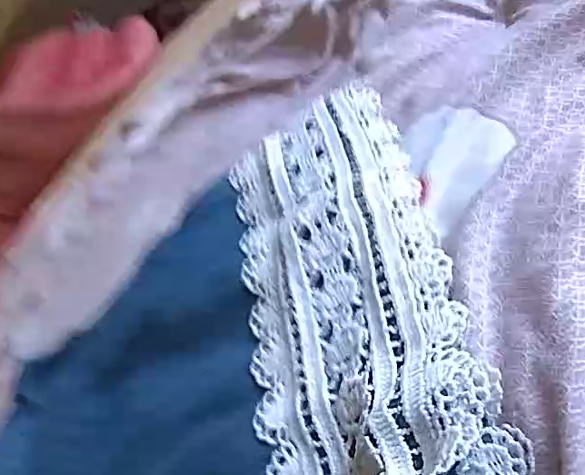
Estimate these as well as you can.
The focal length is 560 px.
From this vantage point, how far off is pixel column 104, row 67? I'd say 1.501 meters.
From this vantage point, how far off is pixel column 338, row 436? I'd say 0.146 meters.
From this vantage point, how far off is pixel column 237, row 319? I'd say 0.205 meters.
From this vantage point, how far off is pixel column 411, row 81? I'd say 0.268 meters.
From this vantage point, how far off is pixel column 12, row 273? I'd say 0.874 meters.
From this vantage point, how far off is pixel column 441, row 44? I'd say 0.272 meters.
